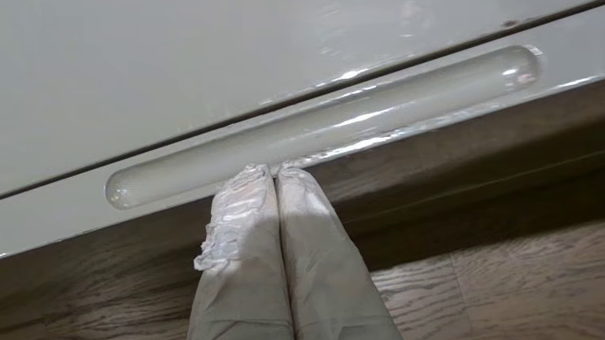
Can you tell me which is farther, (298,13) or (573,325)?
(573,325)

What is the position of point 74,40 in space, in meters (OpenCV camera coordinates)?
(-0.062, -0.035, 0.133)

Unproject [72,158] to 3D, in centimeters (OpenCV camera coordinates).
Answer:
(-6.3, -0.3, 13.3)

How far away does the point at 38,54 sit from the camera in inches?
5.28

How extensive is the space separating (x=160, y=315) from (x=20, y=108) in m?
0.656

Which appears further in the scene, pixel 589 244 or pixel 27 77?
pixel 589 244

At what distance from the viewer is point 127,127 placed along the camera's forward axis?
0.133 meters

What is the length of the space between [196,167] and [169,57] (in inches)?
1.17

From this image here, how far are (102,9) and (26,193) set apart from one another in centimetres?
5.4

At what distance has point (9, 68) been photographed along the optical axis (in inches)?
5.29

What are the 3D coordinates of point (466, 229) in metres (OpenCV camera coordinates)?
(0.217, 0.081, 0.711)

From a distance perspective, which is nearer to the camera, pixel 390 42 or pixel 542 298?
pixel 390 42

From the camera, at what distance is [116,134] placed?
0.133m

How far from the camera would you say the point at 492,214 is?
71.1 centimetres

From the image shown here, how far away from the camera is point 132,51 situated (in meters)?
0.133

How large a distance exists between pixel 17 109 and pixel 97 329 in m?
0.699

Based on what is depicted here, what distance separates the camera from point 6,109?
0.134m

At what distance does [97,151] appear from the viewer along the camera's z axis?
0.133m

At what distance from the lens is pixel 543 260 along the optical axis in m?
0.694

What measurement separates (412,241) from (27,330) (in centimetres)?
60.9

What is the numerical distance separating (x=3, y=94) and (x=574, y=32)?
145 millimetres
